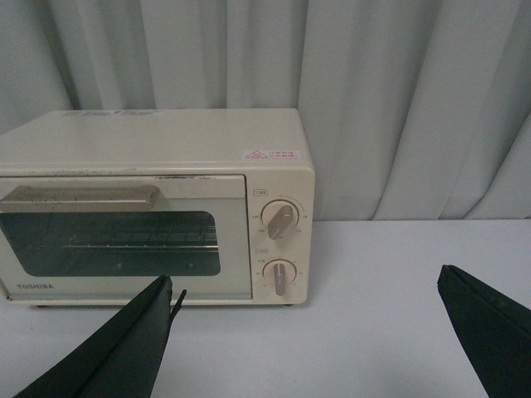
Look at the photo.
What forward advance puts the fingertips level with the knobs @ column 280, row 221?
18.1 centimeters along the approach axis.

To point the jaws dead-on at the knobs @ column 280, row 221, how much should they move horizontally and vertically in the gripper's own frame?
The gripper should go 0.5 centimeters right and 9.9 centimeters down.

